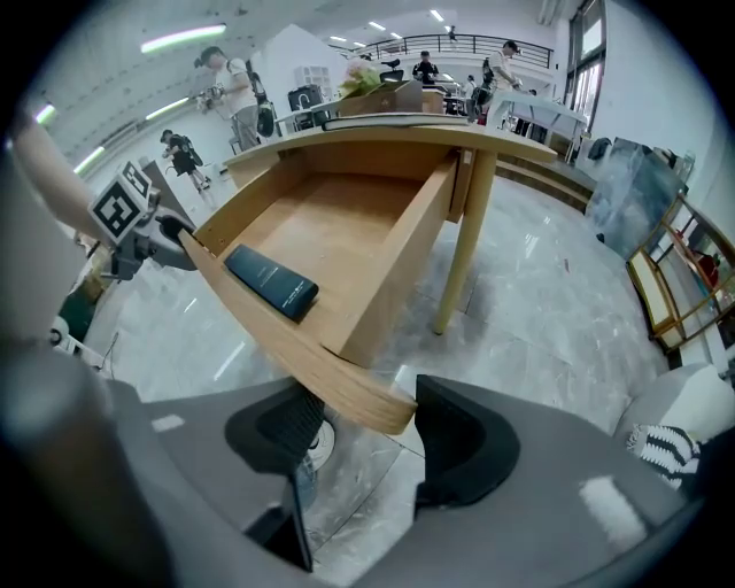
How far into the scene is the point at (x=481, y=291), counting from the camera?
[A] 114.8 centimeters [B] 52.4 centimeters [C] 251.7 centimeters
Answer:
[B]
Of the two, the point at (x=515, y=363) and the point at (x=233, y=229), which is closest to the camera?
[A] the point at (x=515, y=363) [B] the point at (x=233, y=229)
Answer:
[B]
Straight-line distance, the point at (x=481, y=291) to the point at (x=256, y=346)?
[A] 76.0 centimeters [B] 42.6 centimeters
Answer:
[A]
